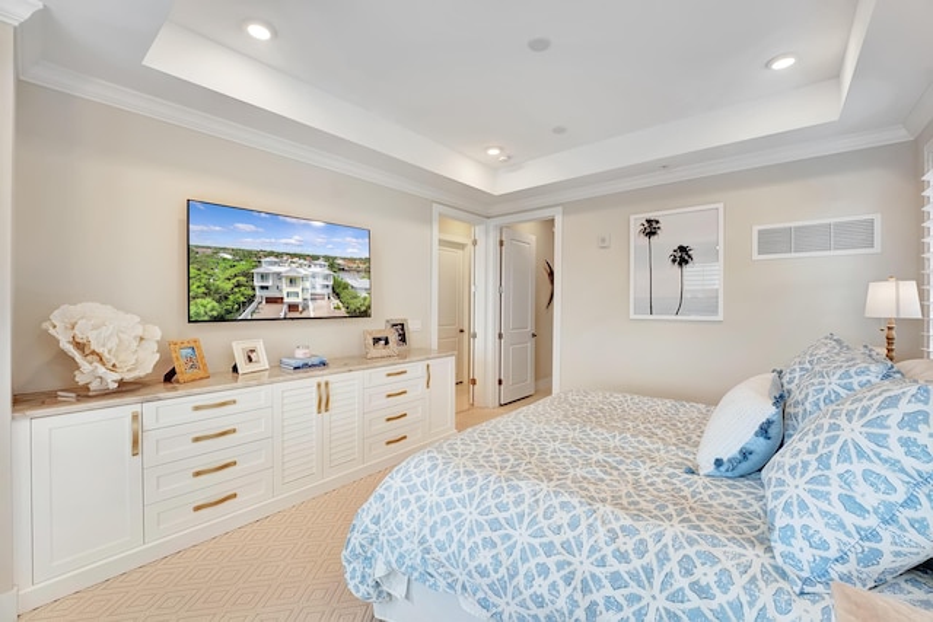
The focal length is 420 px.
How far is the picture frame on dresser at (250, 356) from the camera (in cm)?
273.2
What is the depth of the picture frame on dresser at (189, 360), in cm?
240.8
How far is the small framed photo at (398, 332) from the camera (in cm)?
391.2
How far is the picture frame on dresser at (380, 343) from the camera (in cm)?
355.5
